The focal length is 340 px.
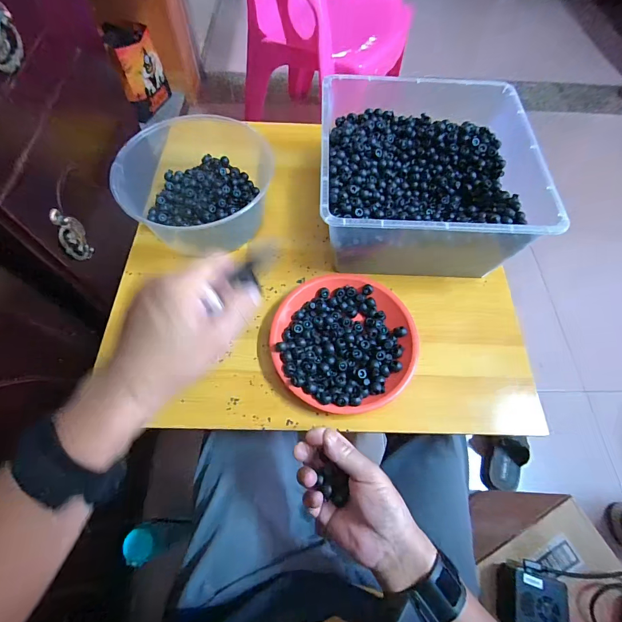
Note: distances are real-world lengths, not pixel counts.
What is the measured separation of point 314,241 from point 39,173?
36.6 cm

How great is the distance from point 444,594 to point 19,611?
0.325 meters

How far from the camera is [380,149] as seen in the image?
1.699 feet

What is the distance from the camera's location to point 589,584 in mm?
495

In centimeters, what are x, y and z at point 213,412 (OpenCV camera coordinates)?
(-12.5, 13.0, 43.6)

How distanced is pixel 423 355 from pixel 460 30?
6.976 feet

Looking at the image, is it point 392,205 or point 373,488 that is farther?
point 392,205

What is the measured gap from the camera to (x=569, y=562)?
519mm

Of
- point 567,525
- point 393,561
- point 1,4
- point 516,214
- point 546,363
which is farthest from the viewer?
point 546,363

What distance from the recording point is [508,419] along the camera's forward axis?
44.8 centimetres

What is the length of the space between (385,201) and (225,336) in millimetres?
357

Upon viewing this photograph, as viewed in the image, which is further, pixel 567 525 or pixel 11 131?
pixel 567 525

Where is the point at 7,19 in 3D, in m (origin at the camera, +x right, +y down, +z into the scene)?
(-0.313, -0.301, 0.351)

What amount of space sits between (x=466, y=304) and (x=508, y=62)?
6.165 feet

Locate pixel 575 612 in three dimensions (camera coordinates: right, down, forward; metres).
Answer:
(0.385, 0.439, 0.494)

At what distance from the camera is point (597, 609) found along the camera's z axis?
1.593 feet

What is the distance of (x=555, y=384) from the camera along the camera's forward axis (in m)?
1.041

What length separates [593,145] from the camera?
5.199 ft

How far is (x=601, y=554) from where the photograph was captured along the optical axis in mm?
530

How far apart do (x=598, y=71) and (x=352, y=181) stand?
1.610m

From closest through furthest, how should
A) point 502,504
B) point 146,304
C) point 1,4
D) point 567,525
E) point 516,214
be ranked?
point 146,304, point 1,4, point 516,214, point 567,525, point 502,504

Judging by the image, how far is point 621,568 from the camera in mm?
519
